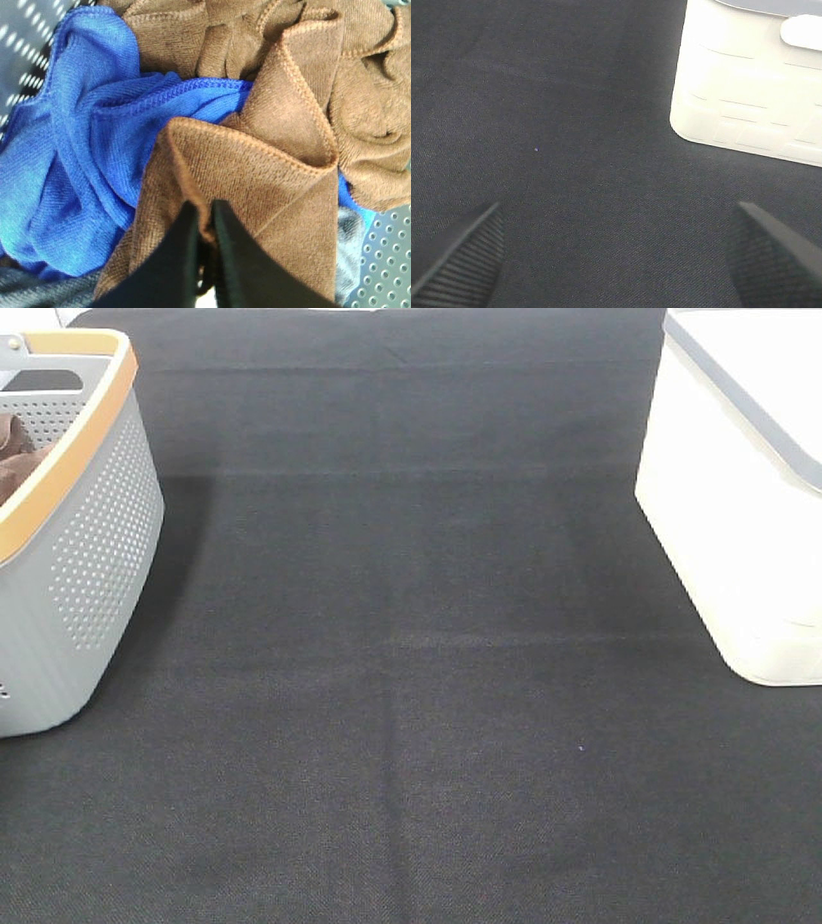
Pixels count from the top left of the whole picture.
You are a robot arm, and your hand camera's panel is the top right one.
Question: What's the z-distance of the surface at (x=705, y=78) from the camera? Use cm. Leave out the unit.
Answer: 35.0

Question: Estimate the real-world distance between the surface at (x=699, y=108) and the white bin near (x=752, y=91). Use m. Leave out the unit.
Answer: 0.057

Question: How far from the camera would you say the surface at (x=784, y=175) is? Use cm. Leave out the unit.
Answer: 42.9

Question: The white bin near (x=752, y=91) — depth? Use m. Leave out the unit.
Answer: 0.349

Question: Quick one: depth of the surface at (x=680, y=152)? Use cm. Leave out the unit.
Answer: 44.2

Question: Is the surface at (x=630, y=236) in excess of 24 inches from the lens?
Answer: nope

